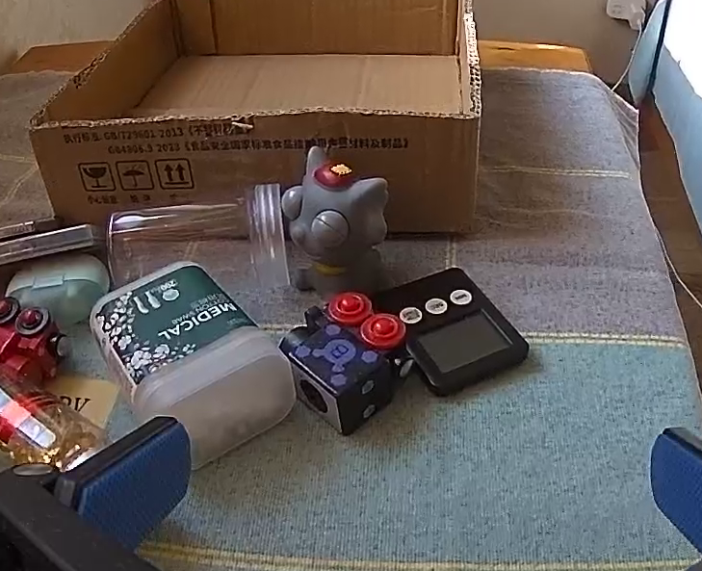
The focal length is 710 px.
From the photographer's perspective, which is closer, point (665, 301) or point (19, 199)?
point (665, 301)

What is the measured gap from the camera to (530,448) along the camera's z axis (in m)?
0.298

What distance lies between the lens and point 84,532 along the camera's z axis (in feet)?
0.246

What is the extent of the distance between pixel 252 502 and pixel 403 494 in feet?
0.204

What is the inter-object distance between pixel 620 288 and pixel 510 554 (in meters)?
0.175

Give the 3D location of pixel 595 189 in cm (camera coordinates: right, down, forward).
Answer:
(15.8, -6.2, 44.4)

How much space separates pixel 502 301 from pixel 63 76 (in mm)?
461

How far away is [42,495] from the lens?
8.3 cm

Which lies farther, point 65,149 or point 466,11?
point 466,11

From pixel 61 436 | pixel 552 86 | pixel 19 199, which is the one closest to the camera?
pixel 61 436

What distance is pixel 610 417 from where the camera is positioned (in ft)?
1.009

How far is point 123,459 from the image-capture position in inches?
4.29

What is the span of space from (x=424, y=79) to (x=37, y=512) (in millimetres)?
513

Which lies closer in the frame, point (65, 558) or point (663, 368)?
point (65, 558)

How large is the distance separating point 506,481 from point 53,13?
2.446 feet

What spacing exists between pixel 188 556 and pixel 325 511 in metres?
0.059

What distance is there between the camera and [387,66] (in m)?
0.563

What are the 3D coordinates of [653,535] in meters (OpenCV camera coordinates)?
(0.120, 0.102, 0.259)

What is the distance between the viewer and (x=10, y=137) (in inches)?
20.68

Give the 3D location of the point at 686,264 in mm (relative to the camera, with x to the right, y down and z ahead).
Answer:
(601, -36, 1195)

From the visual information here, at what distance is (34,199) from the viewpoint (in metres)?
0.464

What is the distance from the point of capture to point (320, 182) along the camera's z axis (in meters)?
0.339

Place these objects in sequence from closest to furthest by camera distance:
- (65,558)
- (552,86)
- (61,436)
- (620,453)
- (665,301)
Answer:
(65,558)
(61,436)
(620,453)
(665,301)
(552,86)
